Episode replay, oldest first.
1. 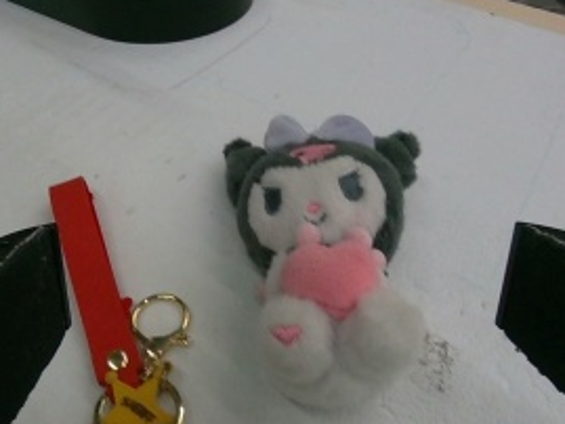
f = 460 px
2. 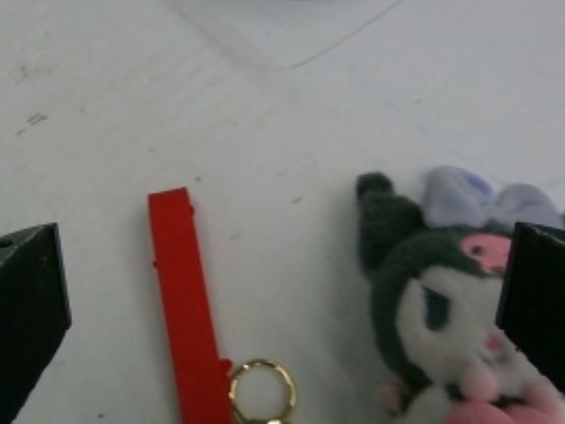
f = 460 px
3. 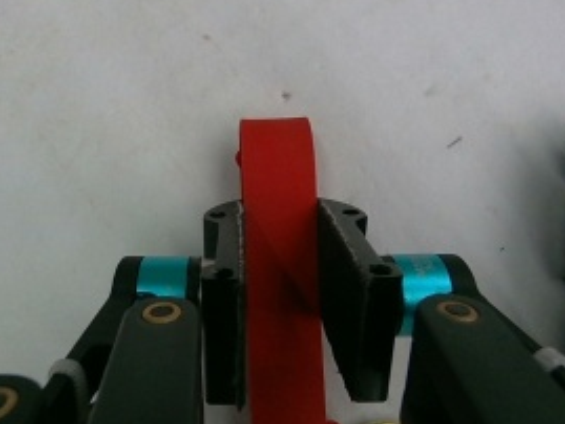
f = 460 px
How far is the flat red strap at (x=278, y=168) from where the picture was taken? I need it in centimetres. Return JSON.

{"value_cm": 9.3}

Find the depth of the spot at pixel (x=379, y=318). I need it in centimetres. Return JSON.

{"value_cm": 7.4}

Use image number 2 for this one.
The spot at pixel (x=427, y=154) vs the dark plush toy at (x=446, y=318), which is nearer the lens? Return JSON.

{"value": "dark plush toy at (x=446, y=318)"}

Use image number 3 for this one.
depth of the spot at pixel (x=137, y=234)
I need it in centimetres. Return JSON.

{"value_cm": 11.0}

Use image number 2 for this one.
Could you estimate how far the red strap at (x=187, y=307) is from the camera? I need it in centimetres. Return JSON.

{"value_cm": 16.3}

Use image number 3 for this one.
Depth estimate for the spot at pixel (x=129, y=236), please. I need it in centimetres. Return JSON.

{"value_cm": 11.0}

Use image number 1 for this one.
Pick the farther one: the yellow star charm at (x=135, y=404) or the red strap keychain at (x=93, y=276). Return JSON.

{"value": "red strap keychain"}

